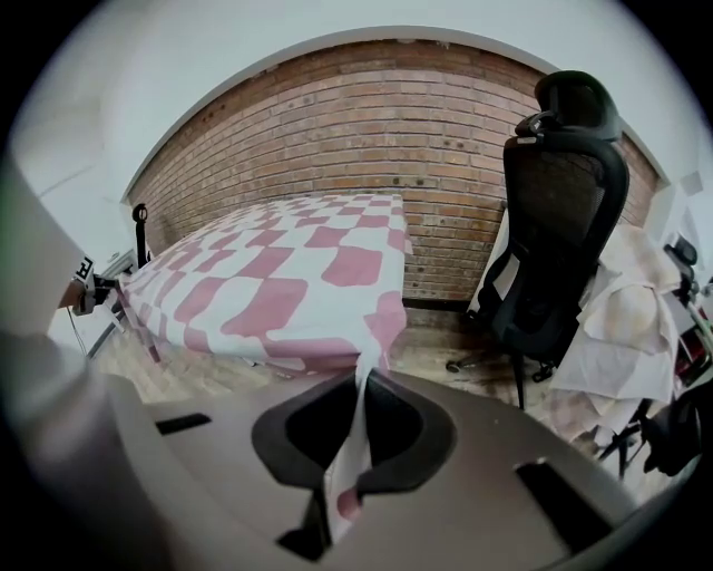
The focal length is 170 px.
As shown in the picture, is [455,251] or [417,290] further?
[417,290]

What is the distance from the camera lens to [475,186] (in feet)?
2.081

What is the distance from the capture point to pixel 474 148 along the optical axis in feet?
1.752

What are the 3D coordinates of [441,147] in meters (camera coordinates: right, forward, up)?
(0.361, 0.571, 0.610)

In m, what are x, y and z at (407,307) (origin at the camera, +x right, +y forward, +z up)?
(0.343, 1.179, -0.143)

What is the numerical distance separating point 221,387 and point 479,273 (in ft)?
5.618

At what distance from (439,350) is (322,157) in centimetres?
121.4

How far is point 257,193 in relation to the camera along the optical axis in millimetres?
857

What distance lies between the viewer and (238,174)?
2.599 feet

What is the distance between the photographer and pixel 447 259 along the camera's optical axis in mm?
900

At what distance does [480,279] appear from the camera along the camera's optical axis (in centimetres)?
92.6

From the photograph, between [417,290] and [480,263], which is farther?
[417,290]

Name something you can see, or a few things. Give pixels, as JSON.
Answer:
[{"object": "black office chair", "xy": [557, 224]}, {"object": "tablecloth", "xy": [353, 442]}, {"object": "cloth", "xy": [290, 279]}]

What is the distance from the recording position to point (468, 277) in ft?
3.078

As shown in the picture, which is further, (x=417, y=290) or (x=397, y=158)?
(x=417, y=290)

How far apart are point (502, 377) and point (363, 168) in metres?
1.325

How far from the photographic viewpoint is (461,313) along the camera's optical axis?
1100 mm

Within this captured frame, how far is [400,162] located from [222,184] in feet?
3.691
